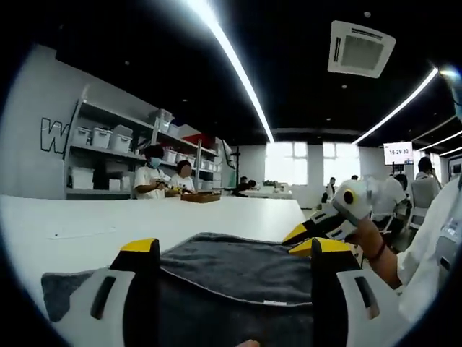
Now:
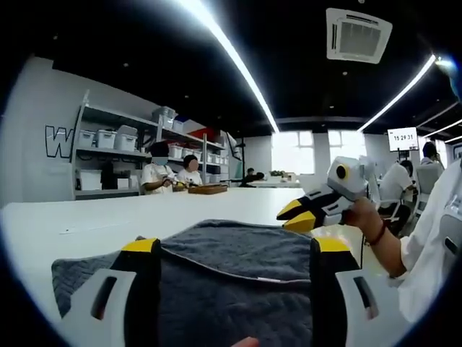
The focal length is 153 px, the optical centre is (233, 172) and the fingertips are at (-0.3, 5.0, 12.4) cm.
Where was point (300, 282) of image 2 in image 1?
[306, 305]
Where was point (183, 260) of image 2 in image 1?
[182, 281]
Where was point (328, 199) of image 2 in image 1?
[333, 222]
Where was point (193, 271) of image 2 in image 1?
[193, 293]
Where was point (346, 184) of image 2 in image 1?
[352, 210]
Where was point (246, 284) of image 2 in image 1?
[250, 307]
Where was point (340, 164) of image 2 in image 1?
[348, 189]
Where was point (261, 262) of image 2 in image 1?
[263, 283]
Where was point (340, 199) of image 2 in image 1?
[344, 223]
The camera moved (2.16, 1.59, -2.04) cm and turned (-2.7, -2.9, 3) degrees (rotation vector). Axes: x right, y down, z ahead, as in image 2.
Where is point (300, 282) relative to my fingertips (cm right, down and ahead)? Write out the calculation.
In image 1: (306, 305)
Lens distortion: too large to triangulate
Depth by eye ≈ 13.6 cm
Right of the camera ≈ 8.1 cm
Down from the camera ≈ 13.3 cm
Offset = (right, down, depth) − fingertips = (8.1, 13.3, 13.6) − (-0.3, 5.0, 12.4) = (8.4, 8.3, 1.2) cm
If I closed now, would that point be between the fingertips? no
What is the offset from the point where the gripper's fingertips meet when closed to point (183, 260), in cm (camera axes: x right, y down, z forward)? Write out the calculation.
In image 1: (182, 281)
Lens distortion: too large to triangulate
Depth by eye ≈ 20.5 cm
Right of the camera ≈ -8.0 cm
Down from the camera ≈ 13.9 cm
Offset = (right, down, depth) − fingertips = (-8.0, 13.9, 20.5) − (-0.3, 5.0, 12.4) = (-7.7, 8.9, 8.1) cm
If I closed now, would that point be between the fingertips? no
